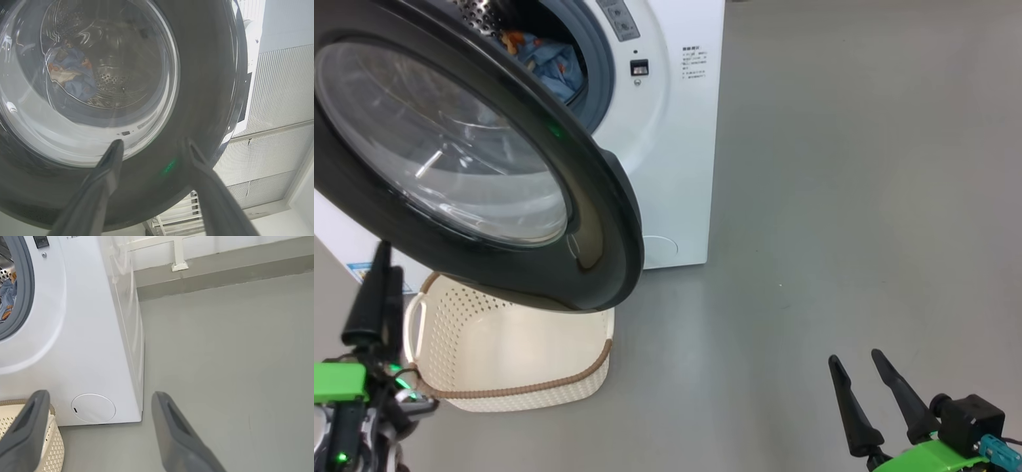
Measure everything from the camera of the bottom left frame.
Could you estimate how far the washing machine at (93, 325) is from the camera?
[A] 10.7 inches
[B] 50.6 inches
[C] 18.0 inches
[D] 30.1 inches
C
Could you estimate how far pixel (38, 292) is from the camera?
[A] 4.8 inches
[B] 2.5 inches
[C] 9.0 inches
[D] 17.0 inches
D
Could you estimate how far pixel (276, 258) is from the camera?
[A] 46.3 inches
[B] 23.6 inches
A
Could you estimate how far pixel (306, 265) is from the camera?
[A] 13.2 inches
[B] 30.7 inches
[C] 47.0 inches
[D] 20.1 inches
C
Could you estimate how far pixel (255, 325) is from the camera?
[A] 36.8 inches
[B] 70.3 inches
A
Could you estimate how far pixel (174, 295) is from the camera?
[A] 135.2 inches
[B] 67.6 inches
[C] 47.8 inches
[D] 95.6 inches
C
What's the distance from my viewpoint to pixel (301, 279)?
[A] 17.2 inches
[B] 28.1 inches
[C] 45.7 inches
C
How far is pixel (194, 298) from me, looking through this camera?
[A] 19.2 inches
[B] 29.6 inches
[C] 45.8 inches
C
